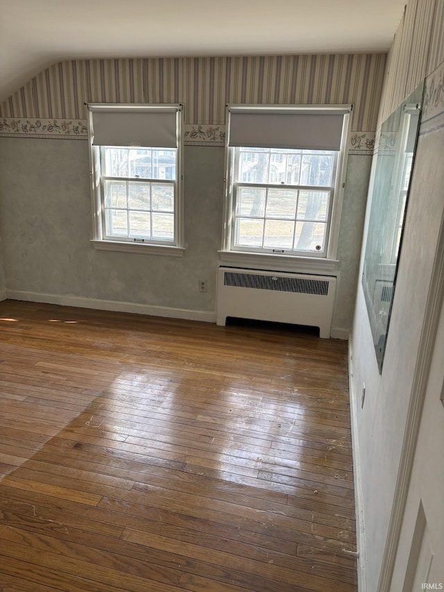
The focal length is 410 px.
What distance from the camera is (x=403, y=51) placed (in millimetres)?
2391

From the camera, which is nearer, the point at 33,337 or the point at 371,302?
the point at 371,302

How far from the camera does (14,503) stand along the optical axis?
79.3 inches

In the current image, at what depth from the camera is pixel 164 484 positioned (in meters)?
2.16

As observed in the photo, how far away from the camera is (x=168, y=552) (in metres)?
1.79

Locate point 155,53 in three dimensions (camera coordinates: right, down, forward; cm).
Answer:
(-61, -219, 375)

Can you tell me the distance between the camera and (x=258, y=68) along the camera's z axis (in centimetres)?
373

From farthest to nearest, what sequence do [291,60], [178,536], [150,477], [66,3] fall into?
[291,60] > [66,3] > [150,477] > [178,536]

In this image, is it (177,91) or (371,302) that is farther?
(177,91)

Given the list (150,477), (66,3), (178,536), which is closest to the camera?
(178,536)

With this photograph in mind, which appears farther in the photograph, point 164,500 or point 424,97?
point 164,500

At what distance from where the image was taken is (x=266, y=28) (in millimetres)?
2984

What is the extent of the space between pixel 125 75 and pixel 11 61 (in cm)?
100

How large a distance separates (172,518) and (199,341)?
6.90 ft

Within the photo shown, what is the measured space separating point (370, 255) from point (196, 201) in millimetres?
2039

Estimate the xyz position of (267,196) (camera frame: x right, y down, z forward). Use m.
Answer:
(0.44, -0.97, 4.04)

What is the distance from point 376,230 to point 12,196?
3979 mm

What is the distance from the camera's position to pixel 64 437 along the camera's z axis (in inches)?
98.7

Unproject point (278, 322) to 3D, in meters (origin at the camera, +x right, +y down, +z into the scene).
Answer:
(0.59, 0.28, 4.33)

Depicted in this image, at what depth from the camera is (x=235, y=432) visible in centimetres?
262

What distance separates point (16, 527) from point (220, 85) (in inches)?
146

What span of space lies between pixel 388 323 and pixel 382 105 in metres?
2.36

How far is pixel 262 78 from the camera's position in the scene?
3.74 meters
